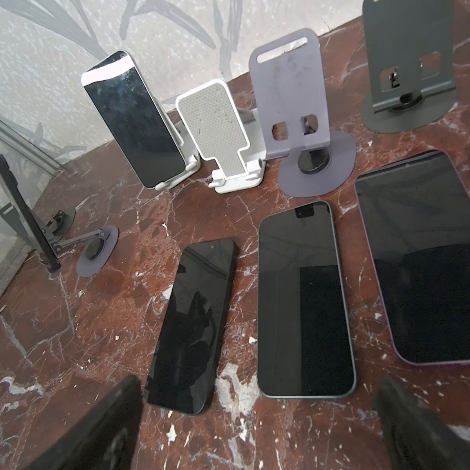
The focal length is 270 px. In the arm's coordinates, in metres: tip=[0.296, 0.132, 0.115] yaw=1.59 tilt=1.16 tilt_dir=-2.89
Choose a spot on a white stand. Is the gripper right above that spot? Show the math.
White stand: pixel (214, 121)
Spot straight below the gripper: (331, 411)
Error right in the picture ≈ -0.058 m
Error up in the picture ≈ 0.241 m
Picture right, in the arm's axes = (cos(yaw), sin(yaw)) = (cos(1.59), sin(1.59)) = (-0.019, 1.000)
Picture up, in the arm's axes = (-sin(yaw), cos(yaw)) = (-1.000, -0.019)
Move = error right * picture right + error up * picture up = -0.058 * (-0.019, 1.000) + 0.241 * (-1.000, -0.019) = (-0.240, -0.063) m
Goal = tip + move = (0.296, 0.132) + (-0.240, -0.063) = (0.056, 0.069) m
Length of the move = sqrt((-0.240)^2 + (-0.063)^2) = 0.248 m
Lined up (within 0.02 m)? 0.248 >= 0.02, so no
